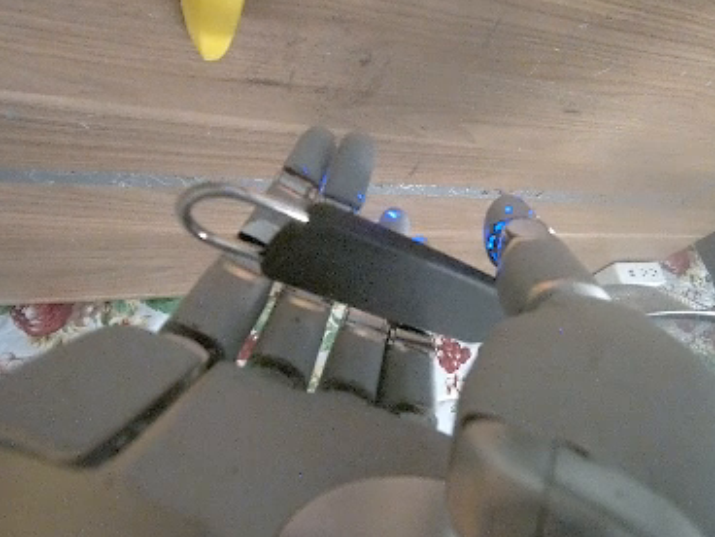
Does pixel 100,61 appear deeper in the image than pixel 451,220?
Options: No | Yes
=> No
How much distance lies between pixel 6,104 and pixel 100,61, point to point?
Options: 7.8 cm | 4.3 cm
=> 7.8 cm
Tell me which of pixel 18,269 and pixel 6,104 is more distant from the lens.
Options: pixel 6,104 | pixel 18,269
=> pixel 18,269
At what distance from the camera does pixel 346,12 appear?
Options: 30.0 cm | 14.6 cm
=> 30.0 cm
